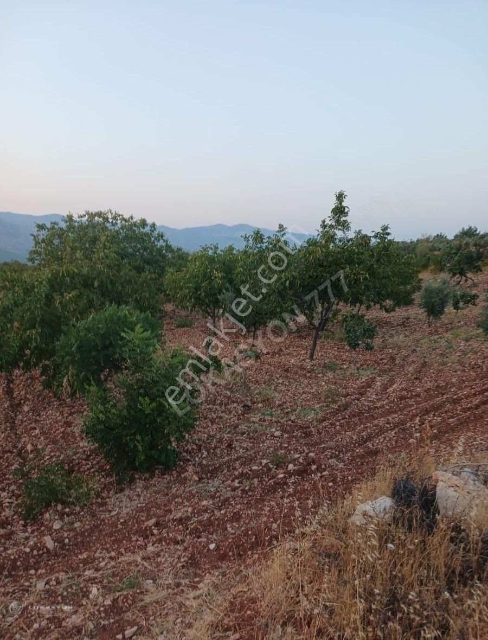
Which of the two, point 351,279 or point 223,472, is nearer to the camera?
point 223,472

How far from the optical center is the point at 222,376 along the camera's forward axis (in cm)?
949

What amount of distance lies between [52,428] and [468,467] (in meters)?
6.97

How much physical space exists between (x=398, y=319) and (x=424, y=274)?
12.7m

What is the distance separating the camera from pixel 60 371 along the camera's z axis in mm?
6648

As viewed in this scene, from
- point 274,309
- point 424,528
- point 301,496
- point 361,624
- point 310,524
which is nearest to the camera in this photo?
point 361,624

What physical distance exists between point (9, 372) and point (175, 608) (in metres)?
6.02

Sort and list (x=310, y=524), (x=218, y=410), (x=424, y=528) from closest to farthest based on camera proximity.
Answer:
(x=424, y=528) < (x=310, y=524) < (x=218, y=410)

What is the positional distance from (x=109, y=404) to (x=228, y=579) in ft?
8.98

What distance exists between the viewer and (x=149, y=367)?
198 inches

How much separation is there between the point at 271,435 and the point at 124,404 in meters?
2.69

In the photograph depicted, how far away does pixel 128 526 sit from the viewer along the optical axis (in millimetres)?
4242

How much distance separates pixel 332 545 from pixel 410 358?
7828 millimetres

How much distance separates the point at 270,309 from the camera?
34.4 feet

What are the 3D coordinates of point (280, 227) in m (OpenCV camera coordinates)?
(1.08, -2.76, 10.98)

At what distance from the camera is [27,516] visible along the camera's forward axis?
4.54m

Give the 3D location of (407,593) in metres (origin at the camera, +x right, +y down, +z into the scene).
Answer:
(1.11, 1.85, 2.50)

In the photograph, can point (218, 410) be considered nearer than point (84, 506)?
No

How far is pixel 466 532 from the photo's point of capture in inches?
113

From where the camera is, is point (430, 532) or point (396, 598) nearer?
point (396, 598)

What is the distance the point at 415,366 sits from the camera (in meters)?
9.20

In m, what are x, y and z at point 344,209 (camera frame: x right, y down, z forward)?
(2.51, -2.78, 9.23)

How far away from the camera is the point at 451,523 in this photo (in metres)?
2.99
